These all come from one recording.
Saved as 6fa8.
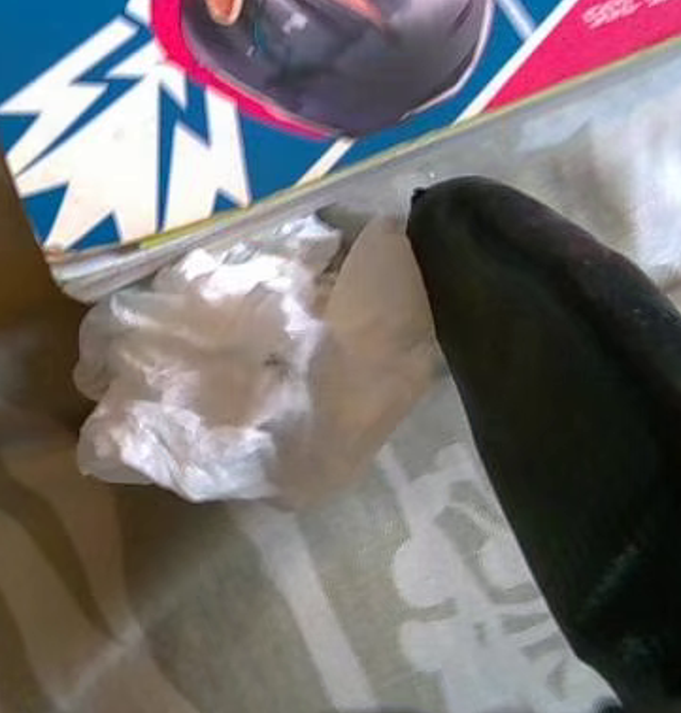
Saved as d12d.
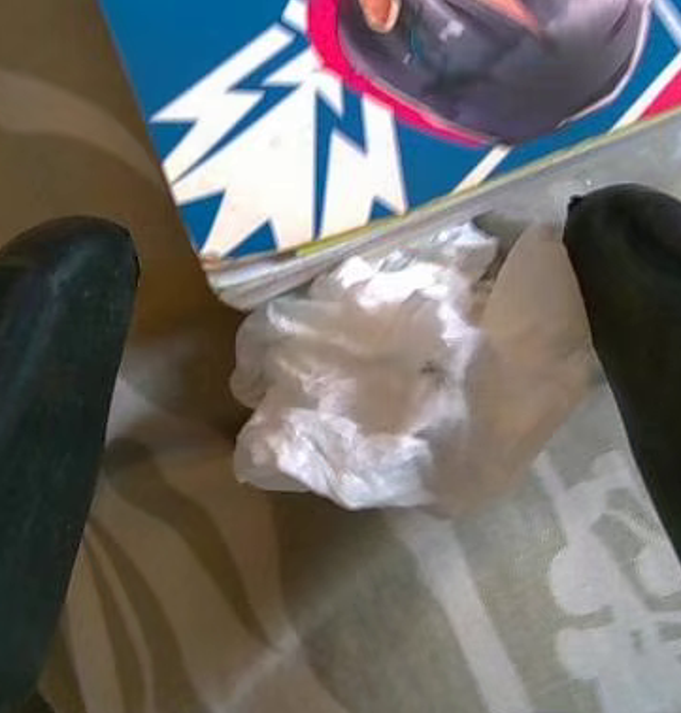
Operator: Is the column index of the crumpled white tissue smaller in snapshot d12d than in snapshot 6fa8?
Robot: no
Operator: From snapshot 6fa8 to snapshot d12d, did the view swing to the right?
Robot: no
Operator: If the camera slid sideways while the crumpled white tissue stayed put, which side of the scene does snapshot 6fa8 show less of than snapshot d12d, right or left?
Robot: left
